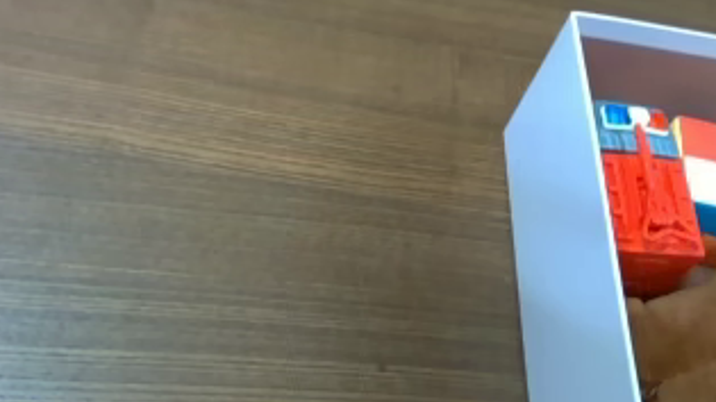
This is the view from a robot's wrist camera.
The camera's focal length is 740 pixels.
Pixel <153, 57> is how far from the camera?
37.6 centimetres
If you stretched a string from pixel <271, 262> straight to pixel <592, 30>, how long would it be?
17.3 centimetres
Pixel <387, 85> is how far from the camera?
39.2 centimetres
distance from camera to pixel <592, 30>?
31.4 centimetres
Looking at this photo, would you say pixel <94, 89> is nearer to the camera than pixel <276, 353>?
No
